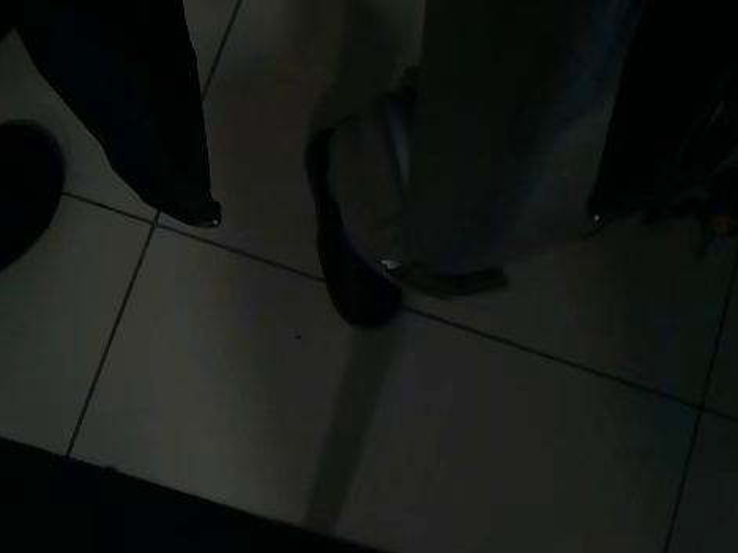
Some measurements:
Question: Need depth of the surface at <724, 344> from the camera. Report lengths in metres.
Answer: 0.633 m

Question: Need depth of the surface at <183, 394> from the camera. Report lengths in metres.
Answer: 0.570 m

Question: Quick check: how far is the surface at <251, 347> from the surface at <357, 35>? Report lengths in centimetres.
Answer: 31.8 cm

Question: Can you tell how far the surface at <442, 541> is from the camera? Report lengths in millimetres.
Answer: 587 mm

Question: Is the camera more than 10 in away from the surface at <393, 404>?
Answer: yes

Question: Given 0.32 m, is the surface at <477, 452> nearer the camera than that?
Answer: no

